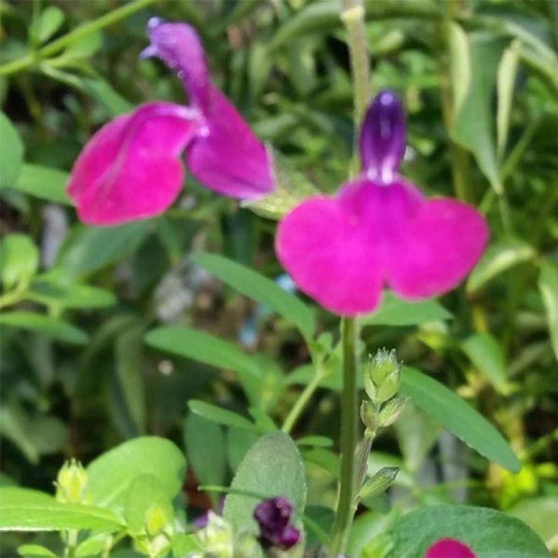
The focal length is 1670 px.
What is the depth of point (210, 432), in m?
0.23
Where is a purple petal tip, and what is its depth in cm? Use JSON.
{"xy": [383, 137], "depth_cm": 15.9}
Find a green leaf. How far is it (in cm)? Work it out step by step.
Position in the image: (480, 107)
Edge pixels: (482, 33), (493, 187)
Span in pixels = √((493 - 482)² + (187 - 33)²) = 154 px
Real span ≈ 2.5 cm
Distance from the camera = focal length · real span / span in pixels = 1670 · 2.5 / 154 = 27.1 cm
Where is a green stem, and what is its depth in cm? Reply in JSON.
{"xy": [302, 401], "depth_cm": 21.0}
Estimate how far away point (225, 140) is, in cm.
16.5
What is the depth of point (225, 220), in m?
0.34
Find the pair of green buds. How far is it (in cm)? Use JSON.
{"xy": [382, 392], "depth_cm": 16.1}
